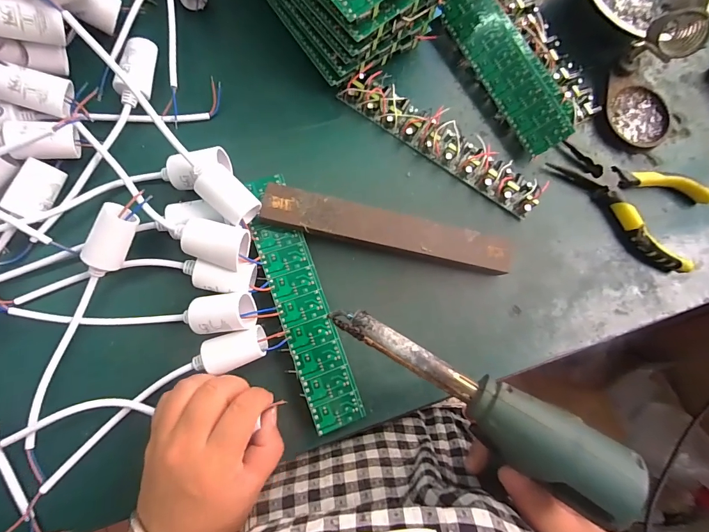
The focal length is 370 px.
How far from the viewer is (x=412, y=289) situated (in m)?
0.33

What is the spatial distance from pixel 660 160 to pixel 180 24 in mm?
466

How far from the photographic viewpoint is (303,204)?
284 mm

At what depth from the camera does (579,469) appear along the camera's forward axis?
0.629ft

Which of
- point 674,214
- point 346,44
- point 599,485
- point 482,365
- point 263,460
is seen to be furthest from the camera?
point 674,214

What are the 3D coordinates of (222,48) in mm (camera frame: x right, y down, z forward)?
(-123, -203, 330)

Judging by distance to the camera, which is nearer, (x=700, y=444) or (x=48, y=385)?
(x=48, y=385)

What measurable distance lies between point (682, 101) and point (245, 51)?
0.42m

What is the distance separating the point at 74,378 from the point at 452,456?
0.30m

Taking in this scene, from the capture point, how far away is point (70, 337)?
27.0 centimetres

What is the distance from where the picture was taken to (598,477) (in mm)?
188

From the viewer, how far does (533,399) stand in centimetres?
21.0

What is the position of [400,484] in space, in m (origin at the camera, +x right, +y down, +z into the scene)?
(0.033, 0.157, 0.269)

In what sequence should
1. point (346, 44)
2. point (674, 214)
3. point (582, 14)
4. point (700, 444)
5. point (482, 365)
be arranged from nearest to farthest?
point (346, 44)
point (482, 365)
point (674, 214)
point (582, 14)
point (700, 444)

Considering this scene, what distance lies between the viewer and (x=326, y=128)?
1.083 ft

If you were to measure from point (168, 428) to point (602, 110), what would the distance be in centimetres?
45.2

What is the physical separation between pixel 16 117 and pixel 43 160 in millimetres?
37

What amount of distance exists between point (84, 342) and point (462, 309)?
1.013 feet

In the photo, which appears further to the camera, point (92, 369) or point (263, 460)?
point (92, 369)

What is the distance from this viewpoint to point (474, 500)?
21.4 centimetres

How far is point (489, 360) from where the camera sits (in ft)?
1.04

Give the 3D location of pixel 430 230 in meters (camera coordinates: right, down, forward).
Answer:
(0.062, -0.030, 0.301)

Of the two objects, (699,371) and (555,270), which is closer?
(555,270)
